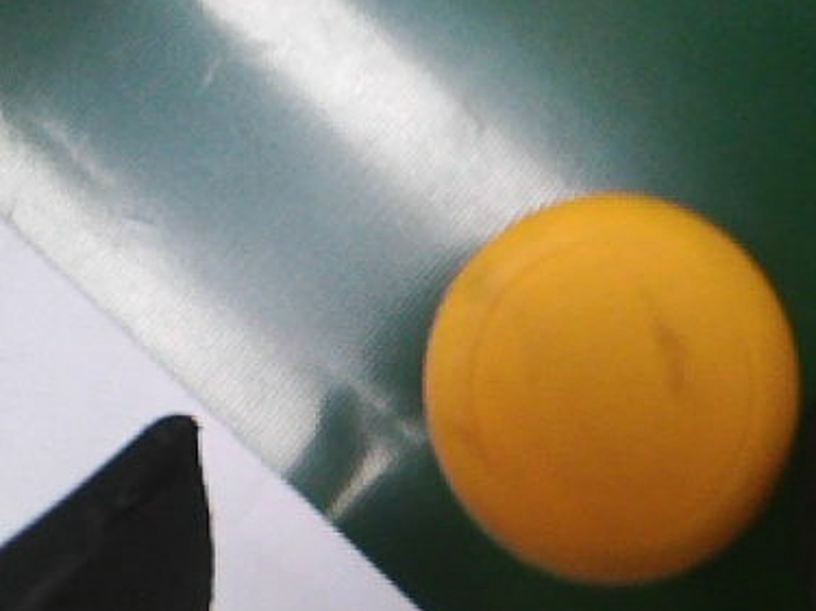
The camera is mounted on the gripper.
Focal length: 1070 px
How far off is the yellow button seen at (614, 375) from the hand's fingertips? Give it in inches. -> 0.7 in.
